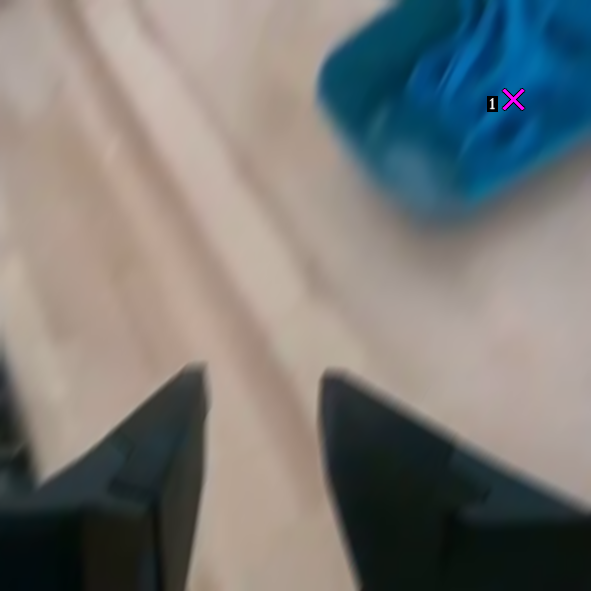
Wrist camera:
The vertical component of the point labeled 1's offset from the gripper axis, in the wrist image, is 56 millimetres up.
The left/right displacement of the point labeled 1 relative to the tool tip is 125 millimetres right.
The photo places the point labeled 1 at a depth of 244 millimetres.
